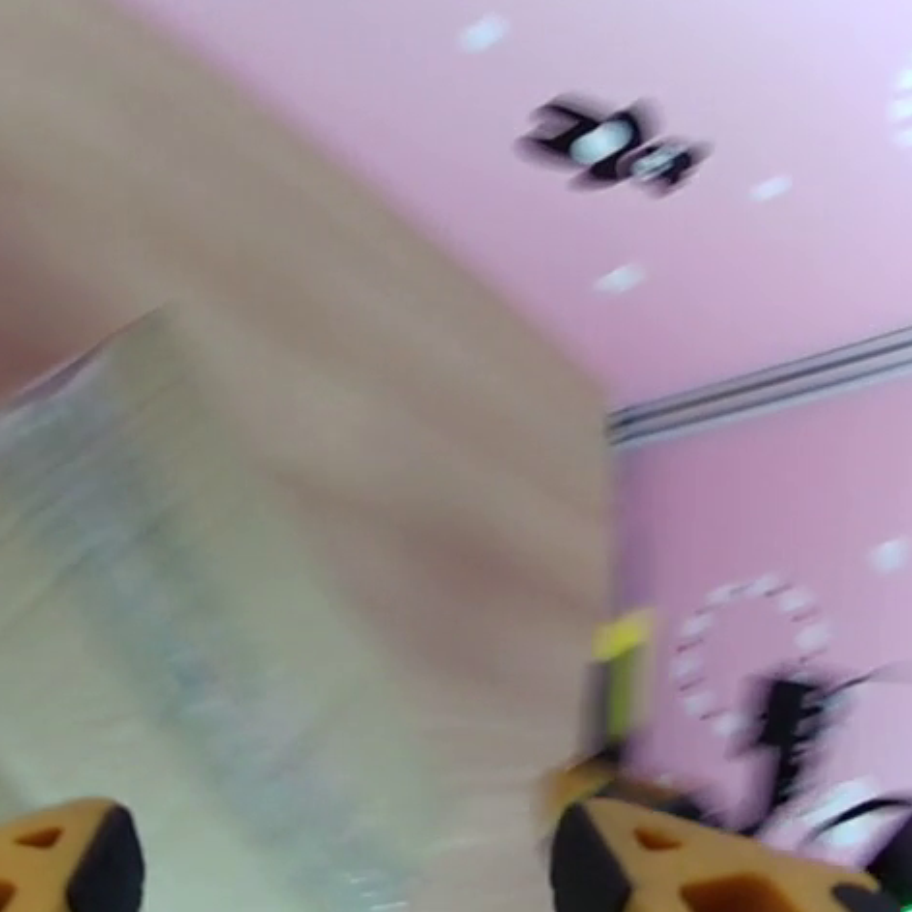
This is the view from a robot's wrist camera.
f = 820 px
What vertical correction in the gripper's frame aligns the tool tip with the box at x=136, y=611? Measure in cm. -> Move the gripper 6.7 centimeters down.
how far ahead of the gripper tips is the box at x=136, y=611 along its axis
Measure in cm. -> 12.5 centimeters in the pointing direction.
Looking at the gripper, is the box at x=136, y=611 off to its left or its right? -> Left, judging by the image.
